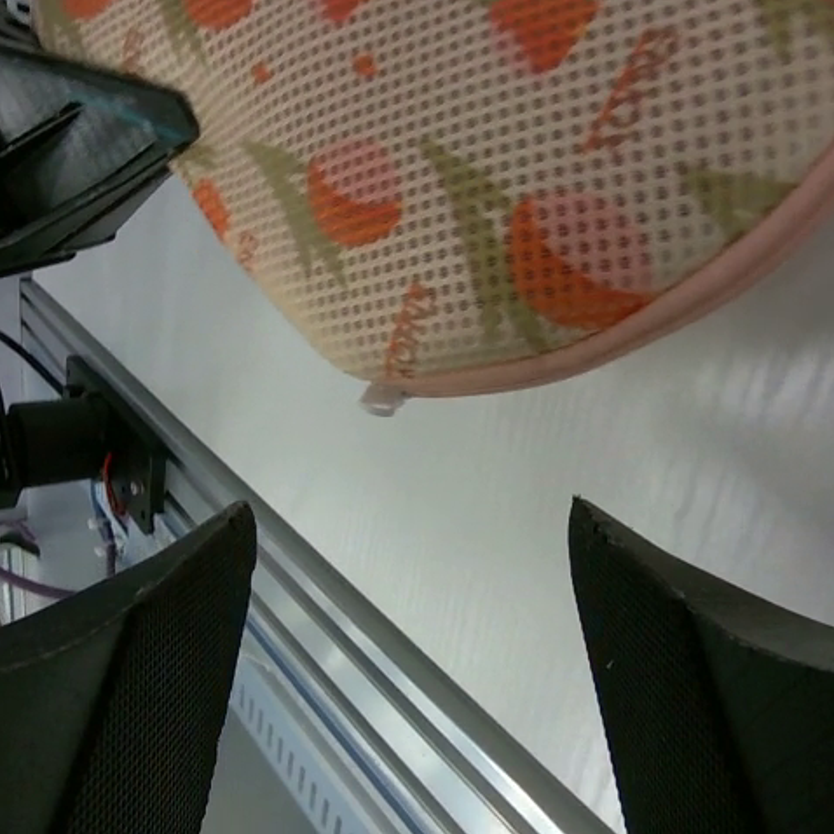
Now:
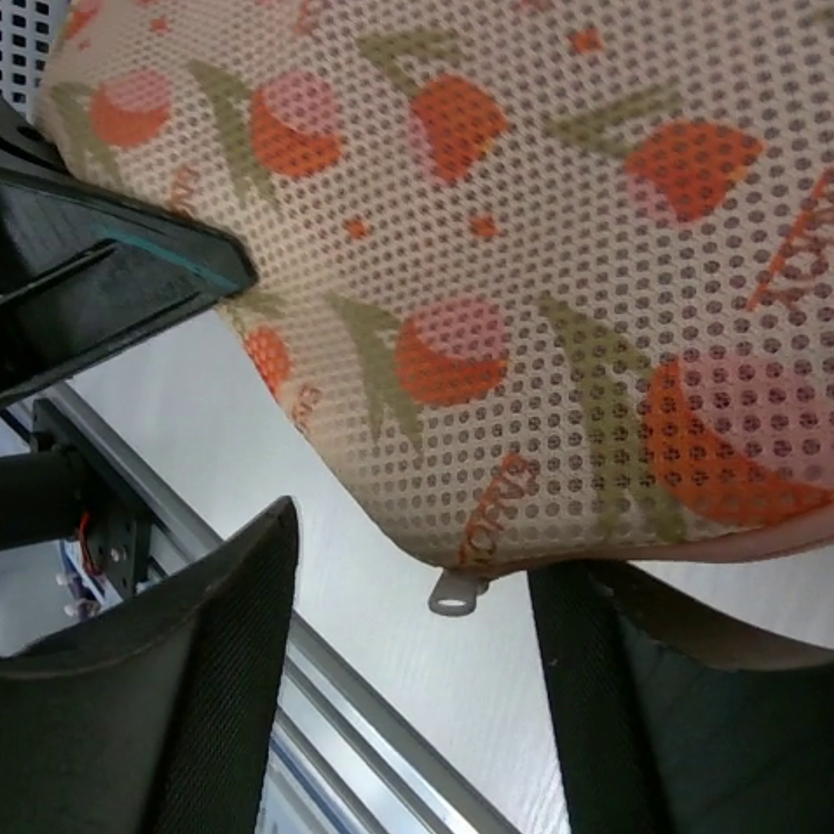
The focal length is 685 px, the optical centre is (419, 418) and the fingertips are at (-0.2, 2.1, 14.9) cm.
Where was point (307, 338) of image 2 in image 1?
[236, 187]
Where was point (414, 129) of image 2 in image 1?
out of view
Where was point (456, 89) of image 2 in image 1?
out of view
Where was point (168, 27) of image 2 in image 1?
out of view
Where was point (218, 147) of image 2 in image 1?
[158, 8]
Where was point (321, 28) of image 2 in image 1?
out of view
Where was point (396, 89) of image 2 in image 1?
out of view
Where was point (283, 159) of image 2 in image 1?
[207, 13]
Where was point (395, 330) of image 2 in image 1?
[303, 174]
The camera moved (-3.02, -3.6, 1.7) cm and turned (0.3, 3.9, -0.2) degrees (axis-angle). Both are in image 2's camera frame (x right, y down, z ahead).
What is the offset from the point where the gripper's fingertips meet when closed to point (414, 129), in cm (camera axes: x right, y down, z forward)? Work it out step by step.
Same point in image 1: out of view, so can't triangulate
Estimated depth ≈ 13.8 cm
Right of the camera = (x - centre x) * depth / focal length = (414 - 419) * 13.8 / 685 = -0.1 cm
Down from the camera = (y - centre y) * depth / focal length = (129 - 418) * 13.8 / 685 = -5.8 cm
From the fingertips = (right, down, depth) - fingertips = (-0.1, -5.8, 13.8) - (-0.2, 2.1, 14.9) = (0.1, -7.9, -1.1) cm
Would the fingertips close on that exact spot? no
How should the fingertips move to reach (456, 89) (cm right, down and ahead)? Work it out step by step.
Same point in image 1: out of view, so can't triangulate
Estimated depth ≈ 13.3 cm
Right of the camera = (x - centre x) * depth / focal length = (456 - 419) * 13.3 / 685 = 0.7 cm
Down from the camera = (y - centre y) * depth / focal length = (89 - 418) * 13.3 / 685 = -6.4 cm
From the fingertips = (right, down, depth) - fingertips = (0.7, -6.4, 13.3) - (-0.2, 2.1, 14.9) = (0.9, -8.5, -1.6) cm
Would the fingertips close on that exact spot? no
